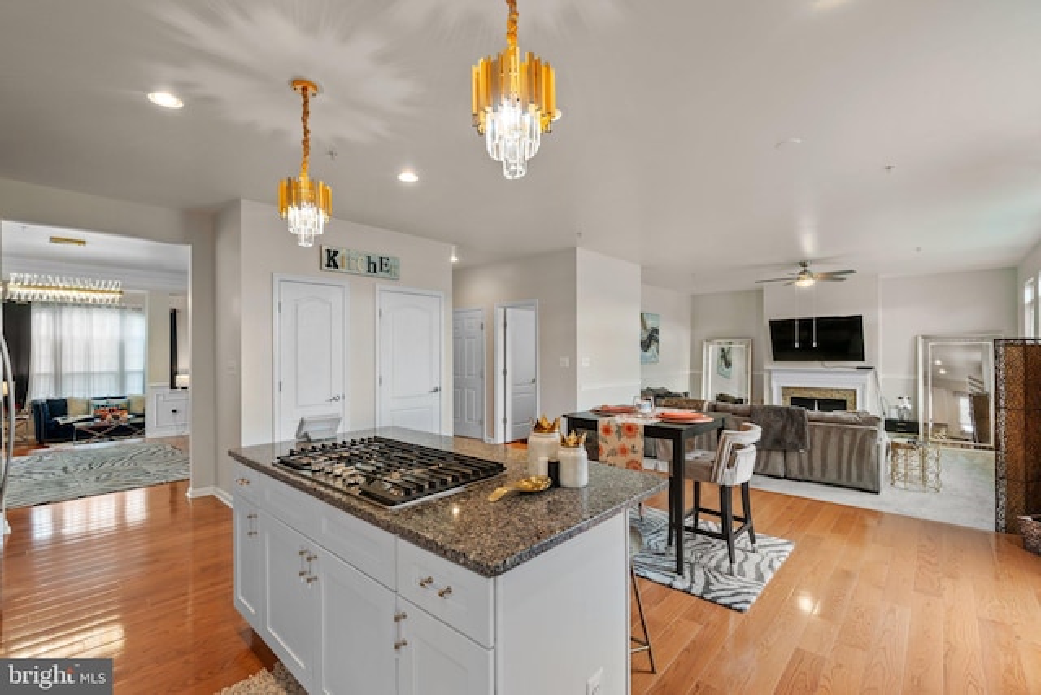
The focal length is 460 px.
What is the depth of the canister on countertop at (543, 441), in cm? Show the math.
Opposite edges: (543, 415), (542, 475)
Actual size: about 21.7 cm
Size in pixels = sqrt((543 - 542)^2 + (475 - 415)^2) = 60 px
Distance = focal length * actual size / size in pixels = 460 * 21.7 / 60 = 166.4 cm
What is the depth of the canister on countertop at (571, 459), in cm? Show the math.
Opposite edges: (572, 431), (574, 488)
Actual size: about 20.0 cm
Size in pixels = sqrt((574 - 572)^2 + (488 - 431)^2) = 57 px
Distance = focal length * actual size / size in pixels = 460 * 20.0 / 57 = 161.4 cm
